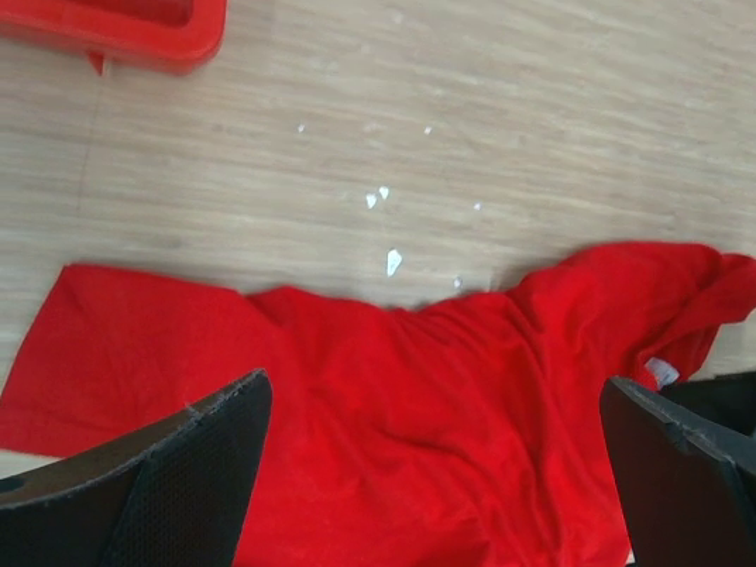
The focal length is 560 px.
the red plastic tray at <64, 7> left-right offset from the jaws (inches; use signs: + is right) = -6.0
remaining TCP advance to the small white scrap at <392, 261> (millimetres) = 175
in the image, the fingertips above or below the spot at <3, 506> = above
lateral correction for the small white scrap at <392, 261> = left
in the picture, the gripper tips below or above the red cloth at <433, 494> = above
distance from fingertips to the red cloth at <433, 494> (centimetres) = 23.8
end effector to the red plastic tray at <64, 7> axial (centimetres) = 15.6
